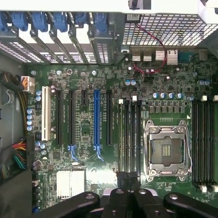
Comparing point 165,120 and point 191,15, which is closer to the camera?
point 191,15

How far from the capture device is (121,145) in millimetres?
298

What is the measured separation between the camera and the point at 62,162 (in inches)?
11.85

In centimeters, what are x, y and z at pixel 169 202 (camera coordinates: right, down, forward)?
(3.1, 4.8, 8.9)

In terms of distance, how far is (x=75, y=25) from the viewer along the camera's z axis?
19.5 centimetres

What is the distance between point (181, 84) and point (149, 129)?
0.311 feet

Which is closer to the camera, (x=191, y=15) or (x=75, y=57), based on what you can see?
(x=191, y=15)

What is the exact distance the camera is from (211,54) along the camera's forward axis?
28.8 centimetres

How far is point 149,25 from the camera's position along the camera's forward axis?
8.09 inches

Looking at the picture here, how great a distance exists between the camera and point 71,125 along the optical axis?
29.7 cm

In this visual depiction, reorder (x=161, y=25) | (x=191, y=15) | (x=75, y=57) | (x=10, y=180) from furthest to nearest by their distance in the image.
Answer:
(x=75, y=57), (x=10, y=180), (x=161, y=25), (x=191, y=15)

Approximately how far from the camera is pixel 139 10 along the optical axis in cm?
15.2

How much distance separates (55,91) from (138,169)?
0.616 feet

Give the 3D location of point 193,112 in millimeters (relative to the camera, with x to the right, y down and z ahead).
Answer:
(144, 6, 297)

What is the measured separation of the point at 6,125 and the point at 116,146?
0.168m

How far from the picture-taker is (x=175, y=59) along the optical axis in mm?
272

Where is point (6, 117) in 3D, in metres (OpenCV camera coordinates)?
(-0.146, 0.012, 0.261)

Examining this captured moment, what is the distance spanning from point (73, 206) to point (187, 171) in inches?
10.37

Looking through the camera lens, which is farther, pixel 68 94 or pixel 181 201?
pixel 68 94

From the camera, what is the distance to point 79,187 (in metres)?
0.292

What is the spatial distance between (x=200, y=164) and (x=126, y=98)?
0.170m

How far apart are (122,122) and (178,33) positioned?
0.157 metres

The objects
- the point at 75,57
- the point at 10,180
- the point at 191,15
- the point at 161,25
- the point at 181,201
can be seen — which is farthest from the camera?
the point at 75,57
